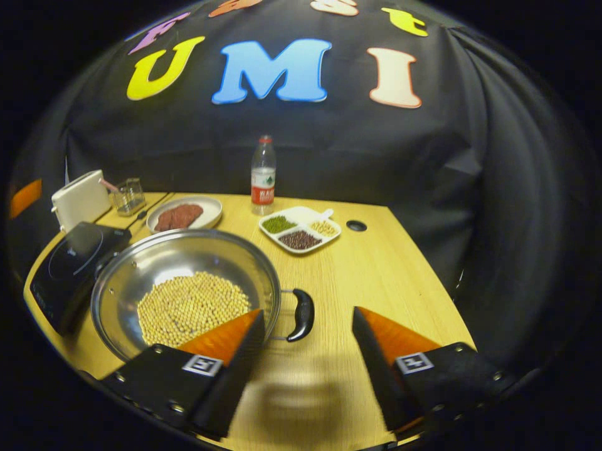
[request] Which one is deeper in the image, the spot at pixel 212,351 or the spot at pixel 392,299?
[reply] the spot at pixel 392,299
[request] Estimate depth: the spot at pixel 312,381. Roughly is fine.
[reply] 17 centimeters
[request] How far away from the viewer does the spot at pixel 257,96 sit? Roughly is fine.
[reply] 45 centimeters
